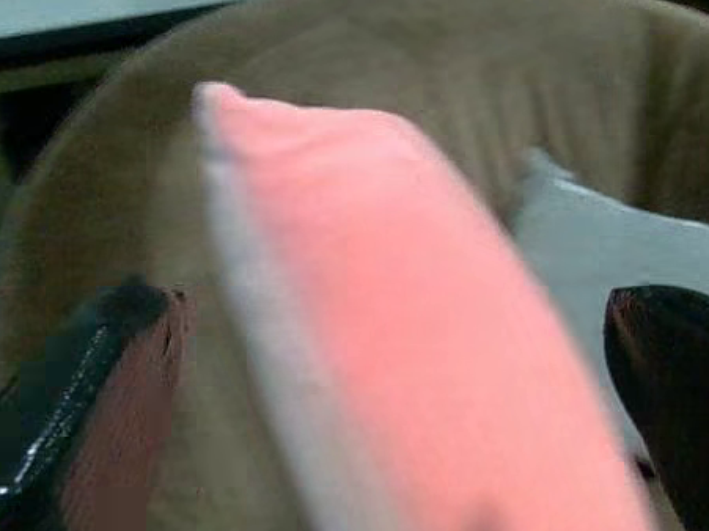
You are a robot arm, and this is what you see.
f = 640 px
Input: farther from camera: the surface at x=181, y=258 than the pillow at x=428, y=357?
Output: Yes
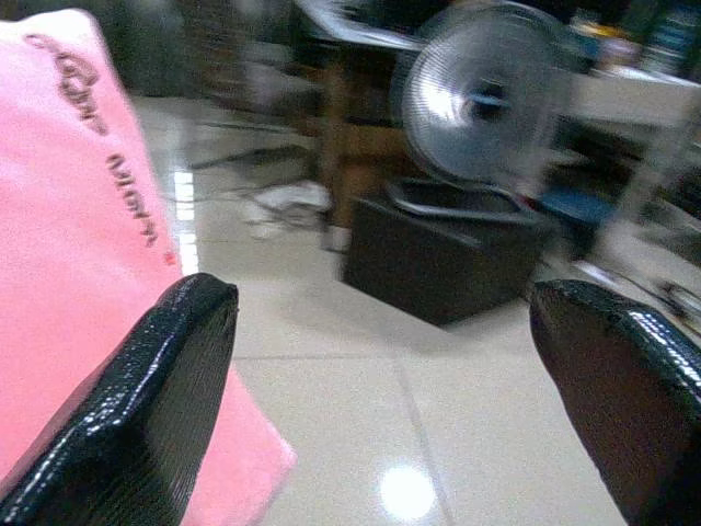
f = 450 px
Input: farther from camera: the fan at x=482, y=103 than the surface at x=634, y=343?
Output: Yes
